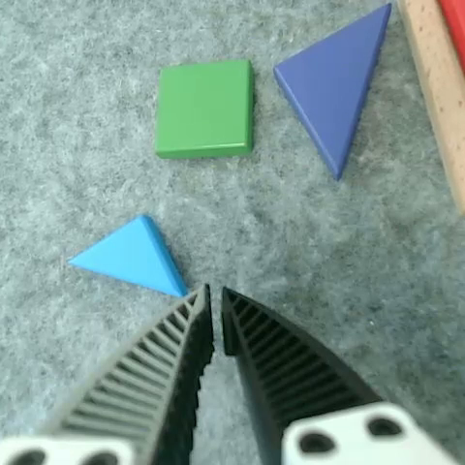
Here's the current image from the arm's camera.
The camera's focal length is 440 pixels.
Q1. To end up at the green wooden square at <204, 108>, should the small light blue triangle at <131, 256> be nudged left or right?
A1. right

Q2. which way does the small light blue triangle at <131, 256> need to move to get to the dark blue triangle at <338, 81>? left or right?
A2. right

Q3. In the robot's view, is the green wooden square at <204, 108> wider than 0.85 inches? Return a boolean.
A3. true

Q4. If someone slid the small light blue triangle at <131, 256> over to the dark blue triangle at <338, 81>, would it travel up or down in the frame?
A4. up

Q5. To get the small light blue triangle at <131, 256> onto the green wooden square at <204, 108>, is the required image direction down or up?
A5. up

